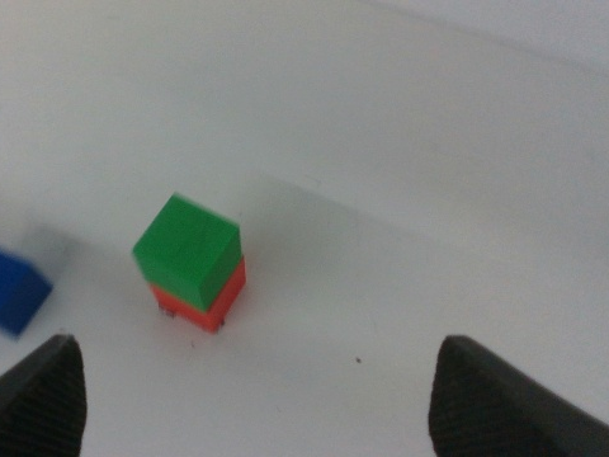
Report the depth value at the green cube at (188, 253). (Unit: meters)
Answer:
Approx. 0.353 m.
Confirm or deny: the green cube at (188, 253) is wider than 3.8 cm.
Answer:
Yes.
